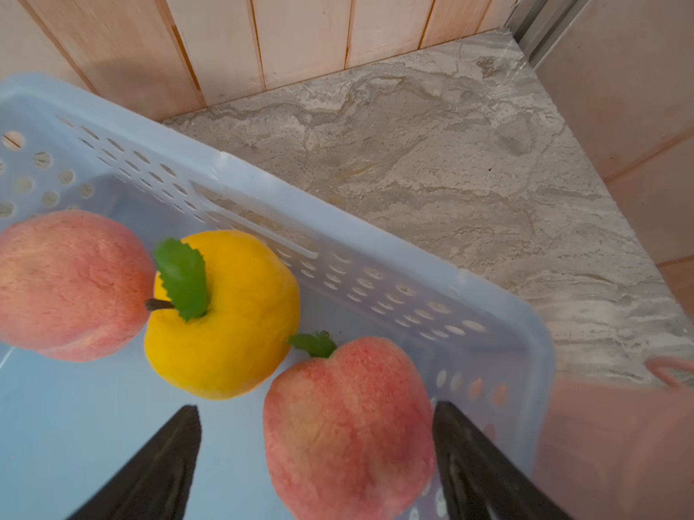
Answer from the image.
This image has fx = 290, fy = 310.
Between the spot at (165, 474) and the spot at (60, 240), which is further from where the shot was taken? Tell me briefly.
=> The spot at (60, 240), I'd say.
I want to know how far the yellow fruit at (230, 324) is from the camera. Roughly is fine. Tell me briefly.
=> It's about 11 cm away.
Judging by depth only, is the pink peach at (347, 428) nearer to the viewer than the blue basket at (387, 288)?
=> Yes
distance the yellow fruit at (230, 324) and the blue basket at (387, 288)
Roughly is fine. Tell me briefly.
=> I'd say 7 cm.
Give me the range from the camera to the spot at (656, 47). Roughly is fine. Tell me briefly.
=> 21 cm.
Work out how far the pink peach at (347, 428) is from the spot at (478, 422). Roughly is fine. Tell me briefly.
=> My estimate is 6 cm.
